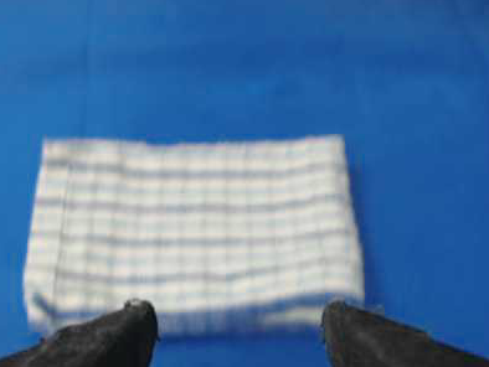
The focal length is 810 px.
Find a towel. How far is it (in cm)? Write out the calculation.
Pixel: (230, 234)
Edge pixels: (29, 238), (357, 233)
Size in the image = sqrt((357 - 29)^2 + (238 - 233)^2) = 328 px
True size ≈ 18.1 cm
Distance from the camera = focal length * true size / size in the image = 810 * 18.1 / 328 = 44.7 cm
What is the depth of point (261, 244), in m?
0.452
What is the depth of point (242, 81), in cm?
55.7
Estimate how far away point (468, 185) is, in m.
0.493
